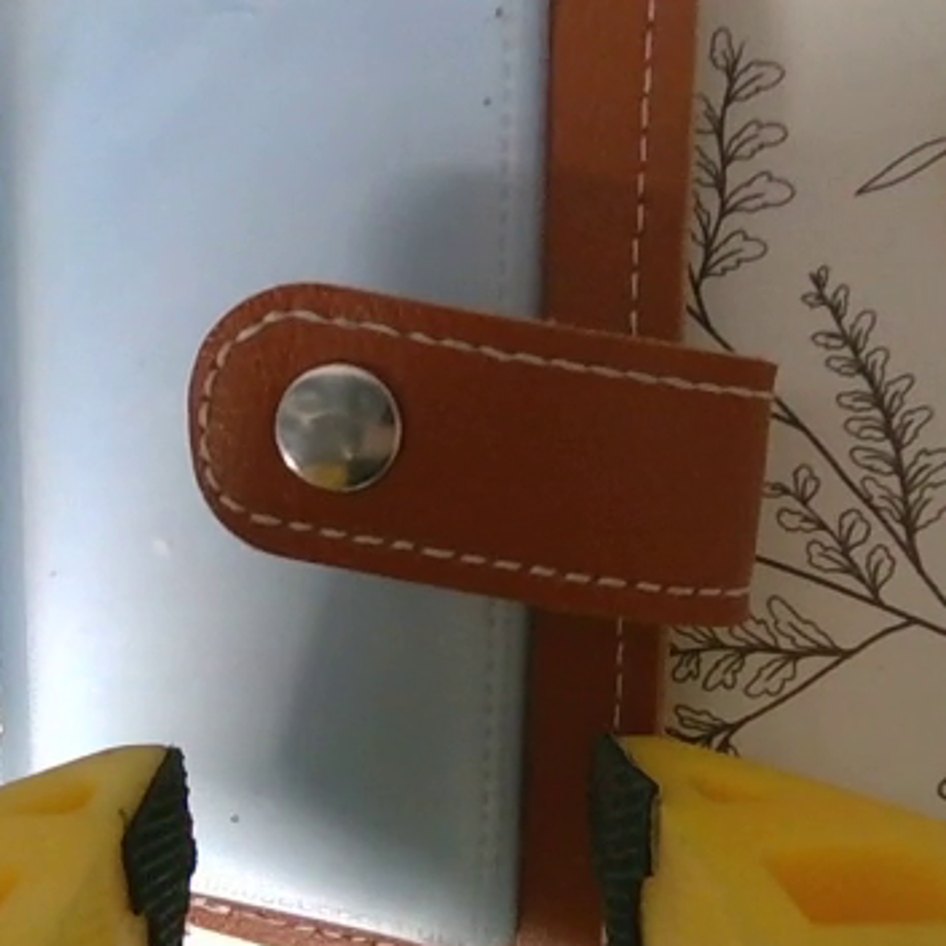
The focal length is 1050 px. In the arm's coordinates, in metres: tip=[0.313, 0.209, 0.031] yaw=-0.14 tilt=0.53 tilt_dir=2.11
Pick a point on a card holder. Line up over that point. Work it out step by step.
Card holder: pixel (365, 143)
Spot straight below the gripper: (415, 761)
Gap right in the picture ≈ -0.002 m
Gap up in the picture ≈ 0.057 m
Picture right, in the arm's axes = (cos(yaw), sin(yaw)) = (cos(-0.14), sin(-0.14)) = (0.990, -0.140)
Picture up, in the arm's axes = (-sin(yaw), cos(yaw)) = (0.140, 0.990)
Move = gap right · picture right + gap up · picture up = -0.002 · (0.990, -0.140) + 0.057 · (0.140, 0.990) = (0.006, 0.057) m
Goal = tip + move = (0.313, 0.209) + (0.006, 0.057) = (0.319, 0.266) m
Length of the move = √(0.006² + 0.057²) = 0.057 m
Lined up before moving (within 0.02 m)? 0.057 ≥ 0.02, so no
